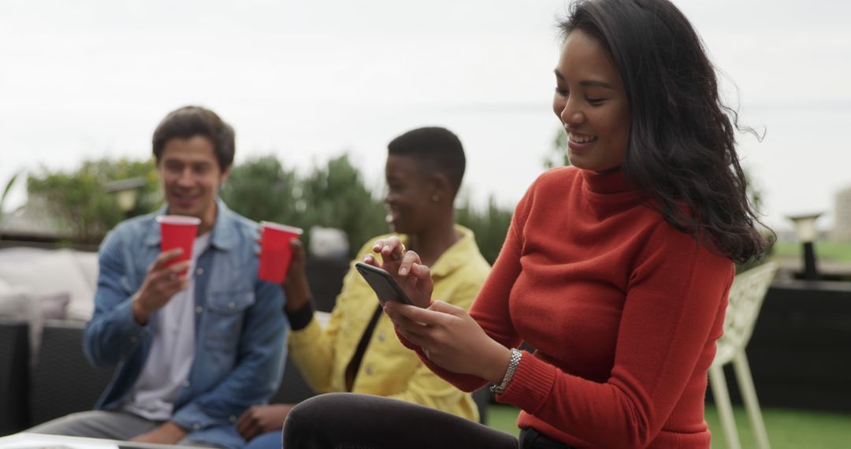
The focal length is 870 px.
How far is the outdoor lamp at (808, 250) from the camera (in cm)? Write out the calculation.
Edges: (803, 214), (810, 280)
Actual size ≈ 38.2 cm
Size in pixels = √((810 - 803)² + (280 - 214)²) = 66 px
Distance = focal length · actual size / size in pixels = 870 · 38.2 / 66 = 503.5 cm
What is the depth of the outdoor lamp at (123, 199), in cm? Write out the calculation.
Edges: (103, 185), (147, 185)
Actual size ≈ 24.8 cm
Size in pixels = 147 - 103 = 44 px
Distance = focal length · actual size / size in pixels = 870 · 24.8 / 44 = 490.4 cm
